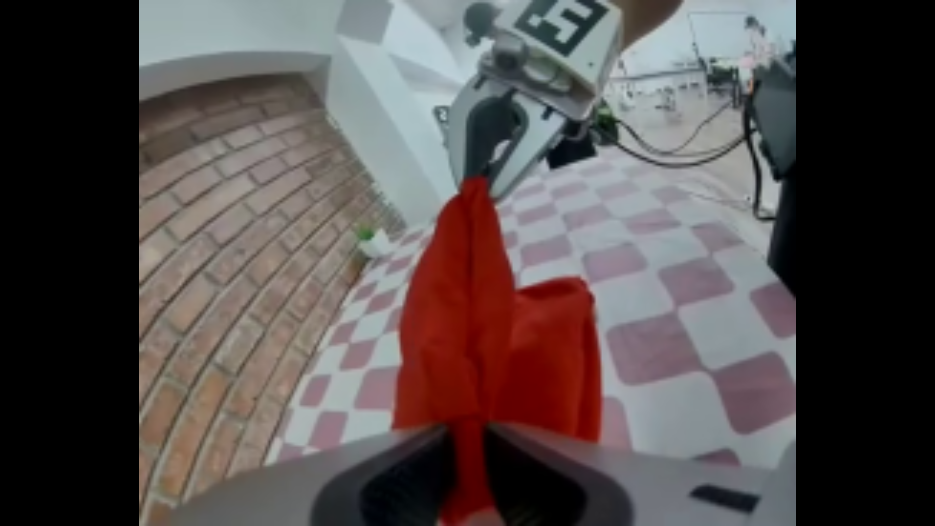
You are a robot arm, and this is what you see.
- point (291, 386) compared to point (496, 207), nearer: point (291, 386)
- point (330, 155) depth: 29.3 inches
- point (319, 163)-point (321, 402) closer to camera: point (321, 402)
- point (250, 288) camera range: 15.2 inches
